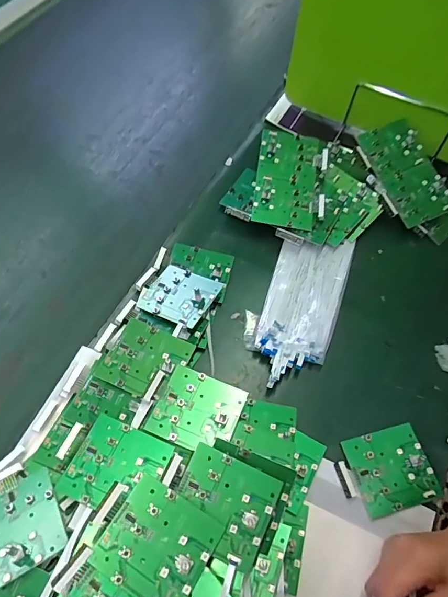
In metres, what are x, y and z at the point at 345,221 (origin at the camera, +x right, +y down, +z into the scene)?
(0.159, -0.101, 0.543)

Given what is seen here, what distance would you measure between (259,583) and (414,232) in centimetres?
44.9

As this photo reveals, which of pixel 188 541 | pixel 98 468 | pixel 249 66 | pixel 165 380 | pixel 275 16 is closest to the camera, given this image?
pixel 188 541

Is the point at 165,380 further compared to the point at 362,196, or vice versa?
the point at 362,196

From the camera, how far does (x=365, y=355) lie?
1.544ft

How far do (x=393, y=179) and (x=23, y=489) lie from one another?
0.56 metres

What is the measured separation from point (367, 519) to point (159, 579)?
0.21m

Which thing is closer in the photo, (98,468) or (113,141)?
(98,468)

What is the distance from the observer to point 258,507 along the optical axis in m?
0.33

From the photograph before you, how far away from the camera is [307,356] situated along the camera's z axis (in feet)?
1.49

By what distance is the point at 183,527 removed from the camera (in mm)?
319

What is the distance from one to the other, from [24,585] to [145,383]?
19.1 centimetres

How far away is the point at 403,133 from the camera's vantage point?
0.57 meters

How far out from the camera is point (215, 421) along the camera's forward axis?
38.8 centimetres

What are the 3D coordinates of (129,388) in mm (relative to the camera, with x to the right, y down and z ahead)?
(-96, 90, 406)

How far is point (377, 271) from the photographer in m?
0.53

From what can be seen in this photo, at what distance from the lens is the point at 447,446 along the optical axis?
1.390 feet

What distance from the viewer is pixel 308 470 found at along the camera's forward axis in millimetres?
405

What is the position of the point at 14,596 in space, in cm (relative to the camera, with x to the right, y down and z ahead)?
(-17.0, 24.1, 32.0)

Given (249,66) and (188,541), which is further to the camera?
(249,66)

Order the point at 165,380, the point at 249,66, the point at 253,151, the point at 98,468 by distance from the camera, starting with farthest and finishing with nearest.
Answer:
the point at 249,66, the point at 253,151, the point at 165,380, the point at 98,468

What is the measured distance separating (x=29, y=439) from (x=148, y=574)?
0.589 feet

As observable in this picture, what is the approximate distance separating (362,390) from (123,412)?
258 mm
